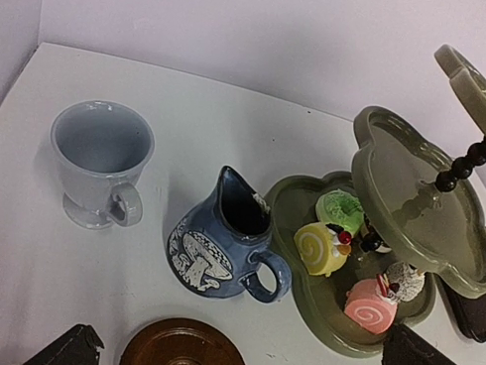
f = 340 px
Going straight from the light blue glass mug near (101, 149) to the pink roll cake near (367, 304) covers 31.1 cm.
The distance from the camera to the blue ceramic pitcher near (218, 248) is 27.1 cm.
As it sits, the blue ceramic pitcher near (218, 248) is 8.5 cm tall.
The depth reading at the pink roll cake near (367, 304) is 32.7 cm.
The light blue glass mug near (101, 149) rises 9.6 cm from the tabletop.
